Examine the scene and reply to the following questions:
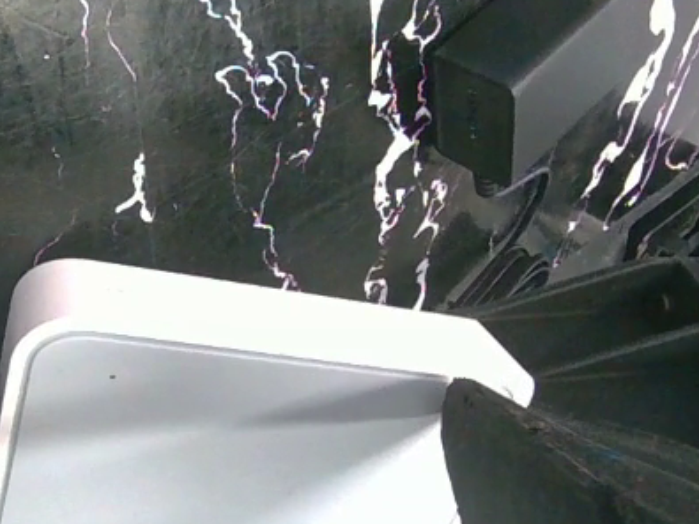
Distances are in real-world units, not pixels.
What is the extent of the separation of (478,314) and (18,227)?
11.8 cm

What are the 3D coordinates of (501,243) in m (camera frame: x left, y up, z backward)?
(-0.053, 0.006, -0.291)

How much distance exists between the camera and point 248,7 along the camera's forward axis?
0.475ft

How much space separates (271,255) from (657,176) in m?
0.26

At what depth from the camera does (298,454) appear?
0.15 metres

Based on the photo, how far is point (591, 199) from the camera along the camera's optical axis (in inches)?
13.26

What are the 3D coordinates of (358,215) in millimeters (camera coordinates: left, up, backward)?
(-1, 12, -210)

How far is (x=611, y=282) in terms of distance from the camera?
20.5cm

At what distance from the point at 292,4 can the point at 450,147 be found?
0.07 m

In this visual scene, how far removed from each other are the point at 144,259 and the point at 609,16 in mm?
128

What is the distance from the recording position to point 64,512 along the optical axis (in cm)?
13.4

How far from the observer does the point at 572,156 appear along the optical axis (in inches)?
11.76

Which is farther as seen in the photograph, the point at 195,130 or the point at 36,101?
the point at 195,130

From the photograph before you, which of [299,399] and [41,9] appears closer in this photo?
[41,9]

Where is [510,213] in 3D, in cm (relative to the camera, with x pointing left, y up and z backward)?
(-5.5, 1.7, -28.3)

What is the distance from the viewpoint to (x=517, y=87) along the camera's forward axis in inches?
7.29

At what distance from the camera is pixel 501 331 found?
0.20m

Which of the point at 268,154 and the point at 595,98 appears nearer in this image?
the point at 268,154

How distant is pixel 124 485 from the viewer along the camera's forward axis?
0.14 meters

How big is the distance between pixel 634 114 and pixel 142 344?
0.827ft

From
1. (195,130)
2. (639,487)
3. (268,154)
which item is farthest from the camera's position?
(268,154)

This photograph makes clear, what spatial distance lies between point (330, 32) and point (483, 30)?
0.05 meters

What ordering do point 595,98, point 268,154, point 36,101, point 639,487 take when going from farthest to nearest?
point 595,98
point 268,154
point 36,101
point 639,487
